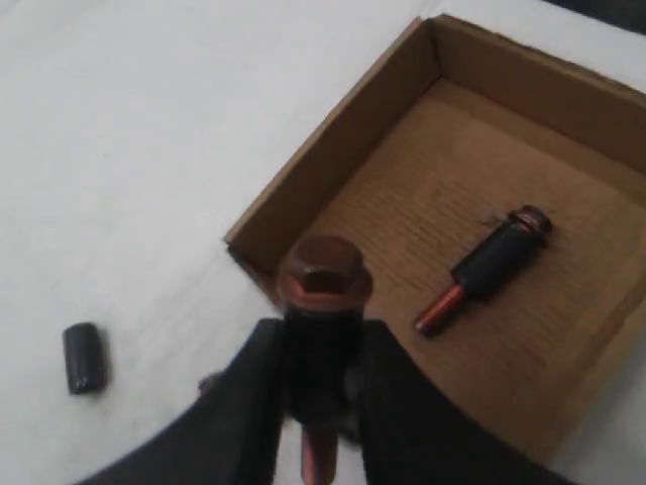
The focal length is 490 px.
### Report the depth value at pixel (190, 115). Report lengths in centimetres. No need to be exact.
33 centimetres from the camera.

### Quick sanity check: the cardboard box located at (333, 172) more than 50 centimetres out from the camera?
no

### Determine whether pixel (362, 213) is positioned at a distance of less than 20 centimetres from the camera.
no

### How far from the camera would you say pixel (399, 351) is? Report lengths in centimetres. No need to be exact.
10 centimetres, roughly.

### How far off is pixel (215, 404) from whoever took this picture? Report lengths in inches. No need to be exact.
Roughly 3 inches from the viewpoint.

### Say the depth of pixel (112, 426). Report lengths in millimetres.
The depth is 256 millimetres.

